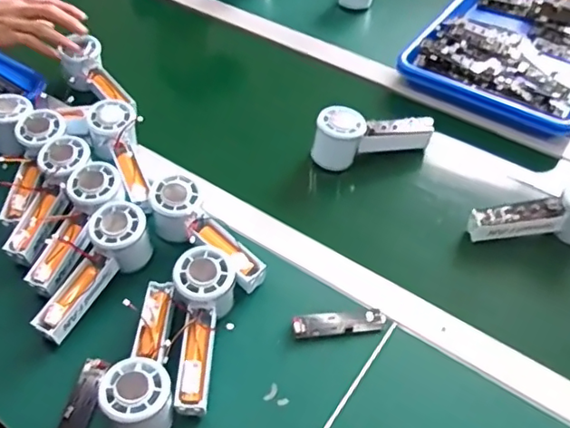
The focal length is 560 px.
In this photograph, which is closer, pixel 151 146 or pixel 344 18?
pixel 344 18

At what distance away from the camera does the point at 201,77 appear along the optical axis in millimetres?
1711

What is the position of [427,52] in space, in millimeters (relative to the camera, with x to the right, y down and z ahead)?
(199, -227, 811)

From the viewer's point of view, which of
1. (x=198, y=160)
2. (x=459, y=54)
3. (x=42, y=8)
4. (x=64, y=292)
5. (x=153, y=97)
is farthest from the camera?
(x=198, y=160)

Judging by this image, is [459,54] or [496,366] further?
[459,54]

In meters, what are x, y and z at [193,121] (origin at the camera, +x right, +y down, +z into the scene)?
(-0.301, -0.304, 1.847)

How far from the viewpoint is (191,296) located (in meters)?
0.52

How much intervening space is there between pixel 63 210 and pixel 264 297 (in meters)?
0.24

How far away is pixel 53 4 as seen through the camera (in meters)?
0.74

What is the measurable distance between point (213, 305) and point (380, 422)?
19.7 centimetres

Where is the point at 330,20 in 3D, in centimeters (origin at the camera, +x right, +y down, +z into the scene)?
(7.7, -33.0, 97.9)

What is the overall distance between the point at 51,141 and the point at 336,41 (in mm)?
548

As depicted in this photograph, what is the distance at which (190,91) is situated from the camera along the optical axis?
1.74m

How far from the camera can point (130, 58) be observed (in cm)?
152.7

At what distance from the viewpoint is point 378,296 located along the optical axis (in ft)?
1.91

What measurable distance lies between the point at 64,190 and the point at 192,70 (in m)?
1.15

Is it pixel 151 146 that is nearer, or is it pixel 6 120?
pixel 6 120

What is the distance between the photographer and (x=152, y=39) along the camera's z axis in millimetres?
1518

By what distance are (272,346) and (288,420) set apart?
0.229 feet

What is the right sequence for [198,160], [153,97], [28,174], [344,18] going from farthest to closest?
[198,160] → [153,97] → [344,18] → [28,174]

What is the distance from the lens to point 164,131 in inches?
72.13

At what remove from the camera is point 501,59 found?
826mm

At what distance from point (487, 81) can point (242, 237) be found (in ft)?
1.42
